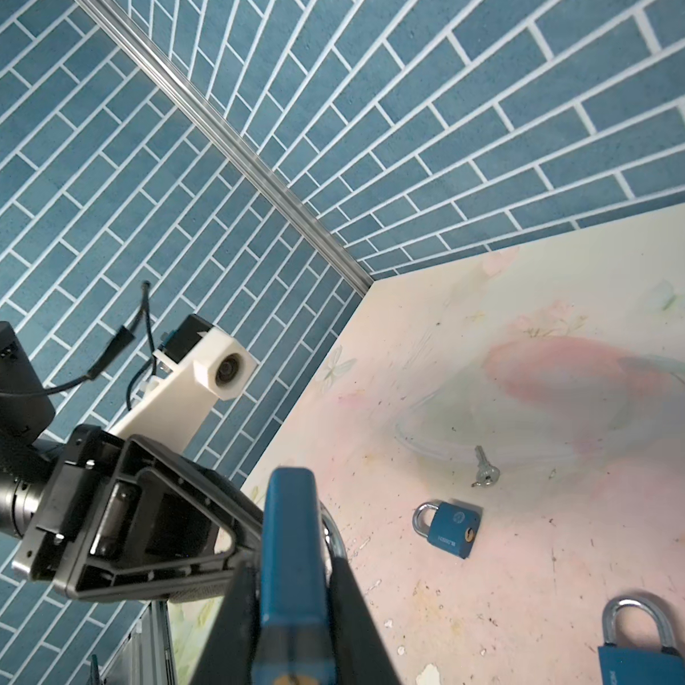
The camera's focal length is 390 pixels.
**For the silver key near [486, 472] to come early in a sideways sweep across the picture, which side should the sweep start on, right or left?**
Right

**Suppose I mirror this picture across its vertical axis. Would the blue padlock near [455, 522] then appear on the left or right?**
Left

